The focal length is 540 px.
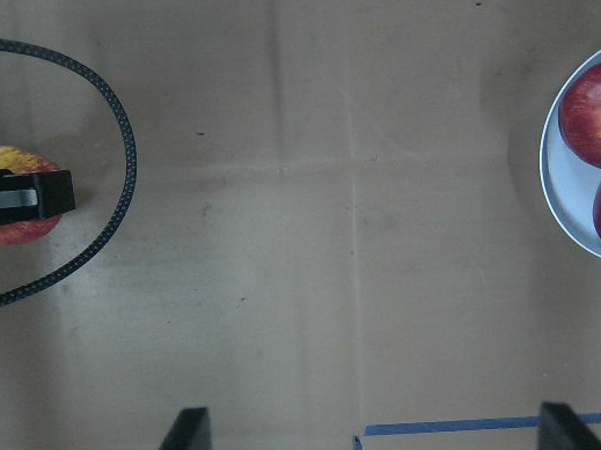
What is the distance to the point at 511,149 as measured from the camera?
426 mm

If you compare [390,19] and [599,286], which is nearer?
[390,19]

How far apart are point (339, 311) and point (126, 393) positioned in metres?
0.201

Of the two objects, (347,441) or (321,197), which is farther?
(347,441)

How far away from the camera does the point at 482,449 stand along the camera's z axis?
1.563ft

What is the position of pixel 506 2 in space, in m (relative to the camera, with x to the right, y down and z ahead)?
(0.158, -0.171, 0.405)

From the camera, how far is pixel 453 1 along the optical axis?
407 mm

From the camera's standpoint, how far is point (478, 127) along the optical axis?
1.390ft

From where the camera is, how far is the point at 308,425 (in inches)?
18.85

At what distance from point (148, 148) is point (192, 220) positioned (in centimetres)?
6.7

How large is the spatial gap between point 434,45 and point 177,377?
1.150 ft

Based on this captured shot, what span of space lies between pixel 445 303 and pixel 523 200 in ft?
0.354

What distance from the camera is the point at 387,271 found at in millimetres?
449

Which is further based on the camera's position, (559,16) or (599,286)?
(599,286)

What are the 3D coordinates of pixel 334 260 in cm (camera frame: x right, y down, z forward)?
(2.8, 3.0, 45.0)

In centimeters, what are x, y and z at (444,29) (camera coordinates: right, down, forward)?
(11.1, -15.2, 41.1)

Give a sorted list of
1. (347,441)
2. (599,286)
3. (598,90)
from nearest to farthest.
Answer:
(598,90) < (599,286) < (347,441)

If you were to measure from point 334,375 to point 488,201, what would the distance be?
0.652 feet

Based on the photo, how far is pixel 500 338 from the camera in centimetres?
45.6

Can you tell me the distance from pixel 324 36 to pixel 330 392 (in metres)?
0.299

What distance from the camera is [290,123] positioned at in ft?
1.410

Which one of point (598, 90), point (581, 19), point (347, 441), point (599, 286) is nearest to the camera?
point (598, 90)

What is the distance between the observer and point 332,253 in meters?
0.448
